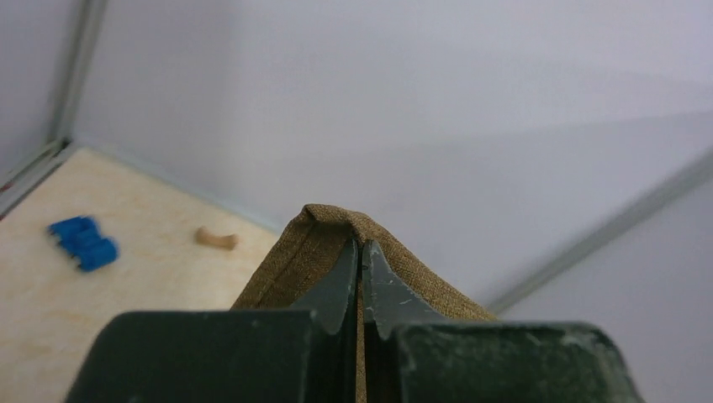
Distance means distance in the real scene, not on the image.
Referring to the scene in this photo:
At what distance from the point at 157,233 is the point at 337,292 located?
69.6 cm

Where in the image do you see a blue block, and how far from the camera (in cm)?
[85,243], 54.5 cm

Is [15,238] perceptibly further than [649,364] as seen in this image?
No

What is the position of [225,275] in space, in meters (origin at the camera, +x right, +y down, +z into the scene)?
(-0.265, 0.144, 0.702)

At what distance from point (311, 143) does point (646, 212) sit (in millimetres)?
842

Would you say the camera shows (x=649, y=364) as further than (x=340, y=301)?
Yes

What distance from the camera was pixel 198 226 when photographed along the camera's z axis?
74.1 centimetres

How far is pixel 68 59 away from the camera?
600 millimetres

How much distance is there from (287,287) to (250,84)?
0.61 m

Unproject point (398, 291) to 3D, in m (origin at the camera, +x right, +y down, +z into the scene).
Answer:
(0.009, 0.023, 0.091)

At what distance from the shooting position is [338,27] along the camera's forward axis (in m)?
0.62

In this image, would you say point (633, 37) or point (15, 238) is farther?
point (633, 37)

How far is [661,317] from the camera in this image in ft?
2.57

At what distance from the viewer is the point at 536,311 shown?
1.03 m

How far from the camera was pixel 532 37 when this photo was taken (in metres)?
0.65

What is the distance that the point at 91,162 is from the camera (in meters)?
0.69

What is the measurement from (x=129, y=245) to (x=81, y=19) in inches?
14.62

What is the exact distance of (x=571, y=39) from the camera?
654 millimetres
